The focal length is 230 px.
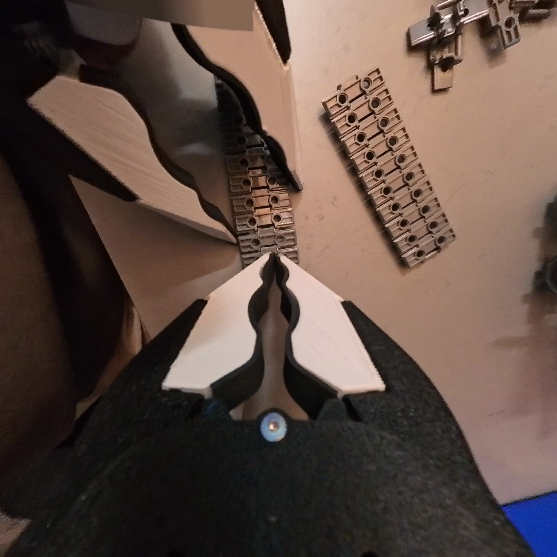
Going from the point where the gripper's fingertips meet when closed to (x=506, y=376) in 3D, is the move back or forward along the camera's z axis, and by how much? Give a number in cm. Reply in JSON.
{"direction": "forward", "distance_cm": 3.6}

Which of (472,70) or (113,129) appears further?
(472,70)

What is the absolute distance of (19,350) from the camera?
139 millimetres

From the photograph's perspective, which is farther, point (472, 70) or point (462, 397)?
point (462, 397)

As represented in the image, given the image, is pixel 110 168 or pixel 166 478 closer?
pixel 166 478

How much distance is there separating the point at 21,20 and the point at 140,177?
46 mm

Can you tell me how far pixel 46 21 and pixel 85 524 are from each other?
0.118 metres

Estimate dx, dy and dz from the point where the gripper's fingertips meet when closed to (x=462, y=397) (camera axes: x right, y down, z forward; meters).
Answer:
(0.150, 0.112, 0.038)

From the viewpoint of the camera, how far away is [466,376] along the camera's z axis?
18.8 cm

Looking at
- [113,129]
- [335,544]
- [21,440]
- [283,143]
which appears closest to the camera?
[335,544]

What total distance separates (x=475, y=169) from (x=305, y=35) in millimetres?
138

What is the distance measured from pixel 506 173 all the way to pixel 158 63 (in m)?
0.233

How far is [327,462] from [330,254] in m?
0.132

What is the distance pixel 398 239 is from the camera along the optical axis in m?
0.157

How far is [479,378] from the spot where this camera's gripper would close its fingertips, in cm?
19.1

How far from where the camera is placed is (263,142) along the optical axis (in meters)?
0.142

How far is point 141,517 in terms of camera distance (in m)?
0.040

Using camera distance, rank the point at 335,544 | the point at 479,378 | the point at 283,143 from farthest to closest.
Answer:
1. the point at 479,378
2. the point at 283,143
3. the point at 335,544

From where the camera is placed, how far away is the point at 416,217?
15.5cm

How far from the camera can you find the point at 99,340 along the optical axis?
0.219 metres

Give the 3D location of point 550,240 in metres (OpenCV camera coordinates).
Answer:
(0.196, -0.028, 0.169)

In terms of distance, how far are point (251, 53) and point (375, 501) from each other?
133 mm

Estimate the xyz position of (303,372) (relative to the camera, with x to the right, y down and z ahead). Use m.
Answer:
(0.007, 0.028, 0.069)

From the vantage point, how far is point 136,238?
156 mm

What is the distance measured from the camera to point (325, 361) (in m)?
0.072

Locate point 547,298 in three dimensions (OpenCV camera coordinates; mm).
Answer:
(205, 15, 178)

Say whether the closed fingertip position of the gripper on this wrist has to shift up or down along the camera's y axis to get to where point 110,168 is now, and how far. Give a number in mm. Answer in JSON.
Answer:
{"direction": "up", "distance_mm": 29}
